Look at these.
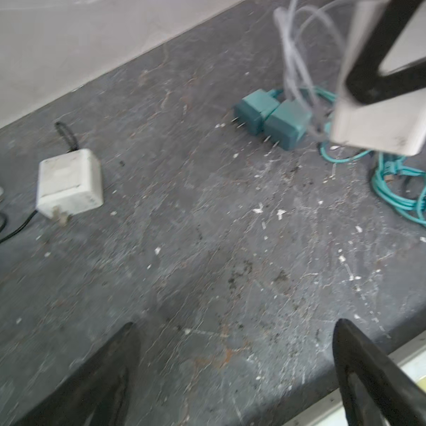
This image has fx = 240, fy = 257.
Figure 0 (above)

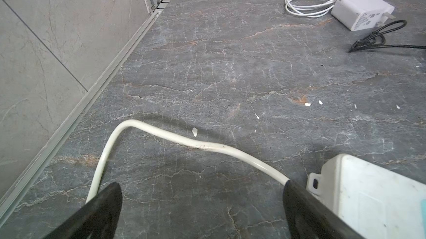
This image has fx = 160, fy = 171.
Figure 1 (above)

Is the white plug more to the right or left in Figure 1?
right

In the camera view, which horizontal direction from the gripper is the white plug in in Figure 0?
left

